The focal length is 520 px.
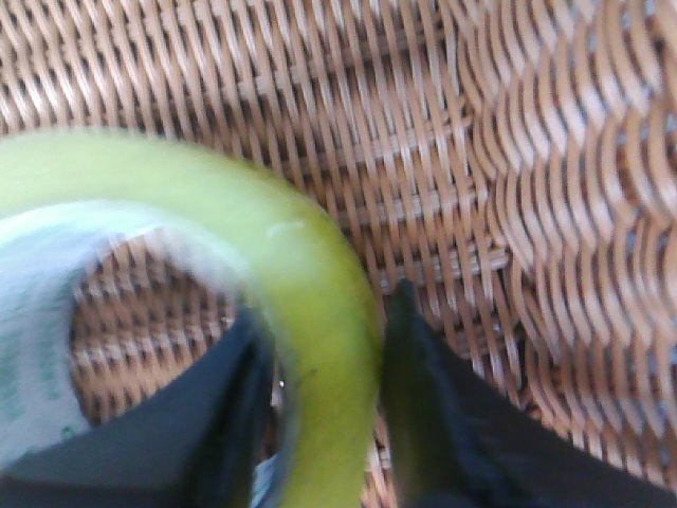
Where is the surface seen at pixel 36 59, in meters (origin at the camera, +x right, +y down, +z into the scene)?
(-0.096, -0.054, 0.166)

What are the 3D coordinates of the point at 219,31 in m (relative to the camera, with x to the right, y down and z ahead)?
(-0.036, -0.060, 0.158)

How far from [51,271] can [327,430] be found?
9.3 centimetres

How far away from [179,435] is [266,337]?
0.127ft

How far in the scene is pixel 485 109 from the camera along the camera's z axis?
141 millimetres

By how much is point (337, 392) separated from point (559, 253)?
0.063 meters

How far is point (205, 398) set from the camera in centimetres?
7.8

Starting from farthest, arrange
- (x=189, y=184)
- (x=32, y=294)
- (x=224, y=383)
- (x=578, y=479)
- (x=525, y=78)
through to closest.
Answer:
(x=32, y=294), (x=525, y=78), (x=189, y=184), (x=224, y=383), (x=578, y=479)

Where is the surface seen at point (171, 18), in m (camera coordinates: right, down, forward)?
(-0.051, -0.064, 0.159)

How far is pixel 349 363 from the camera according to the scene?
0.111 metres

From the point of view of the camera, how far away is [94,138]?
0.106m

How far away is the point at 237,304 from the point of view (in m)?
0.155

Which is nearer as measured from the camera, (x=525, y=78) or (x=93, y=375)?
(x=525, y=78)

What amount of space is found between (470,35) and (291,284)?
3.35 inches

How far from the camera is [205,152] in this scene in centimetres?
11.1

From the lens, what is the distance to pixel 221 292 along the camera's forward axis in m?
0.156

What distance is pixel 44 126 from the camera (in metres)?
0.166

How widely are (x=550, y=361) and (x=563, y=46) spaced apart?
79 millimetres

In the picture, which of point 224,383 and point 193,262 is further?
point 193,262

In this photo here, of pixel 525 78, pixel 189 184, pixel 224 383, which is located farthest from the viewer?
pixel 525 78

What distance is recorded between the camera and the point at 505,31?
130 millimetres

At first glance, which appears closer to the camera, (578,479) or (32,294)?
(578,479)

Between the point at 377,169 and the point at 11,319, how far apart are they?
11.1 cm
